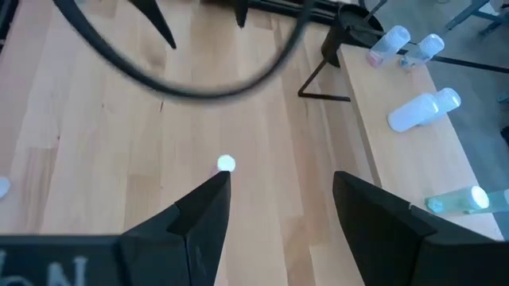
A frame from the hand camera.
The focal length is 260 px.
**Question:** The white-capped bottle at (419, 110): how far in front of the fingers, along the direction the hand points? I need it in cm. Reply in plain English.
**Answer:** Estimated 24.8cm.

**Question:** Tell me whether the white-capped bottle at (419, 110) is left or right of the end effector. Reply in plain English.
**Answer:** Right, no doubt.

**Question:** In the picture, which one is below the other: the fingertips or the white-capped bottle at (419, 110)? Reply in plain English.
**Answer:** The fingertips appear below the white-capped bottle at (419, 110) in the picture.

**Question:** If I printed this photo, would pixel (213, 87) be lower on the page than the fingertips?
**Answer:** No.

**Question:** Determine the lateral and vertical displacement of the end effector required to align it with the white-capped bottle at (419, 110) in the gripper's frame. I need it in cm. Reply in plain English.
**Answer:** Go 21.4cm to the right and 2.8cm down.

